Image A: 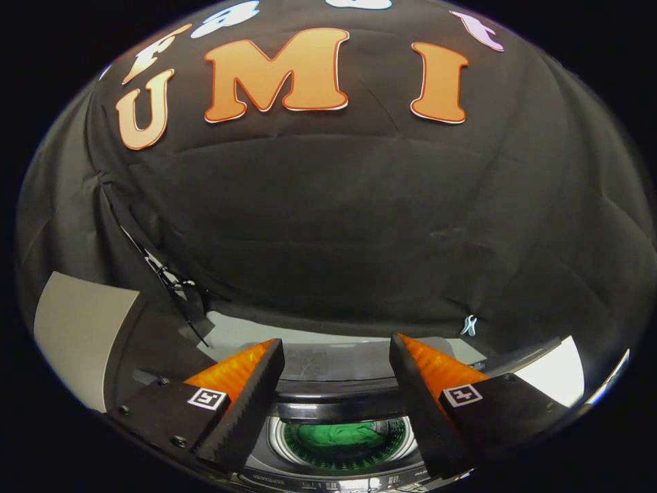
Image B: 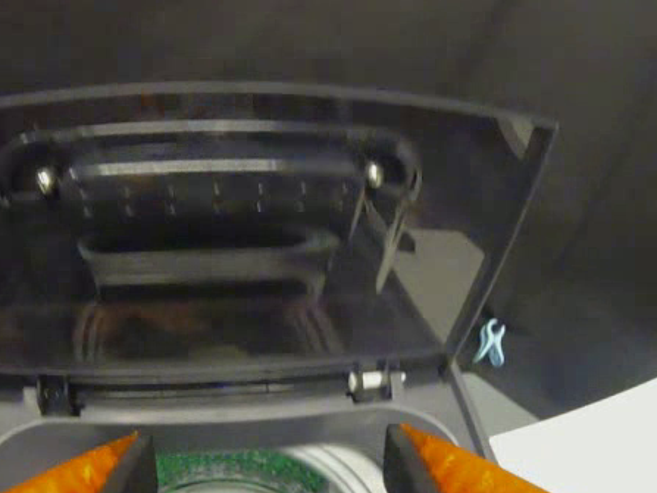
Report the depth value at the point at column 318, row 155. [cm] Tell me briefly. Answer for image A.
It's 51.6cm away.
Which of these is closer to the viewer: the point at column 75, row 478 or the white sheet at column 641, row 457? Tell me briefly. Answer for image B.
Pretty sure it's the point at column 75, row 478.
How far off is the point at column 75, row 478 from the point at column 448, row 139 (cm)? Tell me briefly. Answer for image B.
Close to 23.4cm.
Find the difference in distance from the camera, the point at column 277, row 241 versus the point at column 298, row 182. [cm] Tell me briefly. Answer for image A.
The point at column 277, row 241 is farther by 13.0cm.
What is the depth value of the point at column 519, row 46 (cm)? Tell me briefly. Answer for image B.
I'd say 66.9cm.
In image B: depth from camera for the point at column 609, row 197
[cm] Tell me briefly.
Somewhere near 90.4cm.
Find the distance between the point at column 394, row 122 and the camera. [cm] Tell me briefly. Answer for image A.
Roughly 45.2cm.
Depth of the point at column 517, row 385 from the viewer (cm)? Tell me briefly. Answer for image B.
It's roughly 116.4cm from the lens.
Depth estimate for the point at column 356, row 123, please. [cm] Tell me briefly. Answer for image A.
That's 45.9cm.
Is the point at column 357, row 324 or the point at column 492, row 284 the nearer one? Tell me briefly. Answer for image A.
Closer: the point at column 492, row 284
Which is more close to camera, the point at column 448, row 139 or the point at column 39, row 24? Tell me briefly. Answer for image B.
The point at column 448, row 139 is nearer.
